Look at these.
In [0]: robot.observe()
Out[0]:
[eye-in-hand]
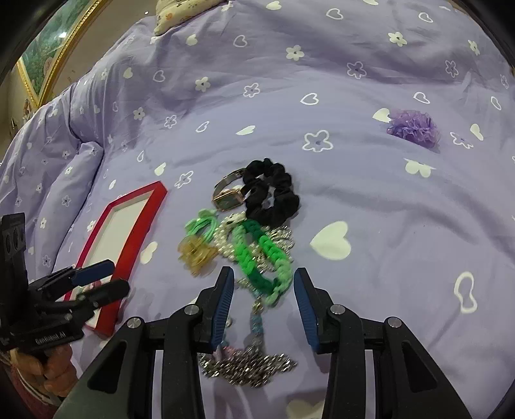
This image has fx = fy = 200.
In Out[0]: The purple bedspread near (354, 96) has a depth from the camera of 11.4 inches.
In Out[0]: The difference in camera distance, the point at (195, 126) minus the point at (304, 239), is 9.6 inches.
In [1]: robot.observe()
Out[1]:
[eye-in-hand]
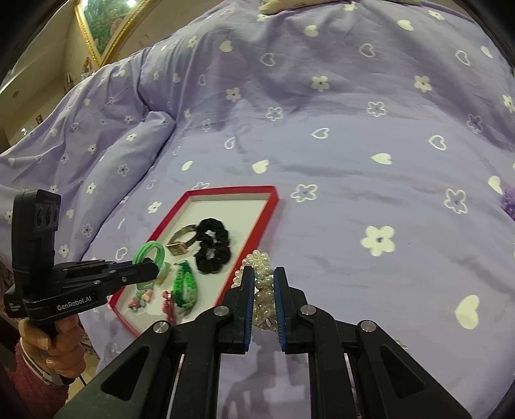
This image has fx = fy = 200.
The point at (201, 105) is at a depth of 21.3 inches.
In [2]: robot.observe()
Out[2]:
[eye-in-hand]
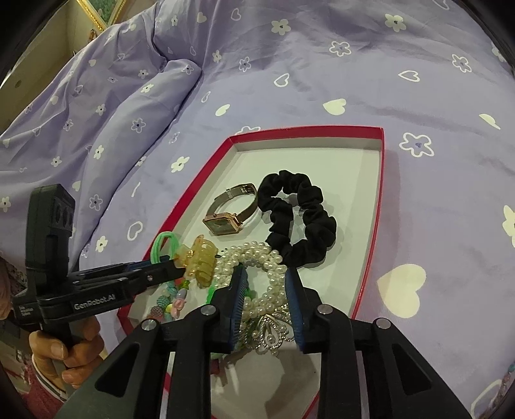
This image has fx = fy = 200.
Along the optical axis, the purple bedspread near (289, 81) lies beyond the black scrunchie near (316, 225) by 6.4 inches.
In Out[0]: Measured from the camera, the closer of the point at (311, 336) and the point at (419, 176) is the point at (311, 336).
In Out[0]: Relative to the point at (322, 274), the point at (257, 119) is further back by 7.5 inches.
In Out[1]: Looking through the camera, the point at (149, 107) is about 27.4 inches away.
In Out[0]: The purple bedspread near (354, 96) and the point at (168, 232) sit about 15.7 inches from each other.
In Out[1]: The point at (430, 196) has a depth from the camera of 7.8 inches.
